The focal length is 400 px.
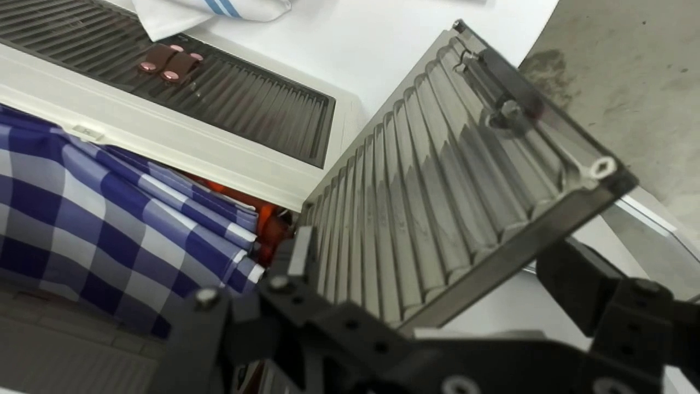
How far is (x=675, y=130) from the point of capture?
1.188 metres

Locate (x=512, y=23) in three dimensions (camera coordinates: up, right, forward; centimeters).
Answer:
(24.3, 22.8, 56.3)

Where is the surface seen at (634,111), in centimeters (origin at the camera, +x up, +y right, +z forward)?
(25.3, 84.4, 119.4)

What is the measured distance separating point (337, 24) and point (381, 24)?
6.1 centimetres

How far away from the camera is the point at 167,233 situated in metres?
0.348

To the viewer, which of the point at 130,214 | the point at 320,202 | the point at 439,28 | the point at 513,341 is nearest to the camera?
the point at 513,341

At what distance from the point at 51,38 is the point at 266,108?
8.50 inches

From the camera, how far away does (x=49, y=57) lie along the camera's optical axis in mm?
369

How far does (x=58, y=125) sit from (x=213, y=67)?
206mm

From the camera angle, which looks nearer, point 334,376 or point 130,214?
point 334,376

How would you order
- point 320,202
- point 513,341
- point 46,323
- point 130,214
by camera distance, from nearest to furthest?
point 513,341
point 320,202
point 130,214
point 46,323

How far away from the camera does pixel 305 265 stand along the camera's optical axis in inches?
5.05

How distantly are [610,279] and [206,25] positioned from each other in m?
0.565

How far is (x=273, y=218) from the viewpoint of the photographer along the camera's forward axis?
35.3cm

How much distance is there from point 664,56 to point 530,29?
2.746 feet

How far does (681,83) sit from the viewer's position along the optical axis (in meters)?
1.127

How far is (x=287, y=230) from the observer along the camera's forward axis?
36.1cm

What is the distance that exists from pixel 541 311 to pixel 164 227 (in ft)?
2.847

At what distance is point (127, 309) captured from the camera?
1.440 feet

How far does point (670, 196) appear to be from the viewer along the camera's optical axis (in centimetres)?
129.1

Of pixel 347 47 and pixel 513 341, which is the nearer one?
pixel 513 341

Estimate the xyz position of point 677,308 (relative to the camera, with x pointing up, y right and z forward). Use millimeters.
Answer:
(-32, 94, 115)

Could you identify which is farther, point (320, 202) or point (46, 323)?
point (46, 323)
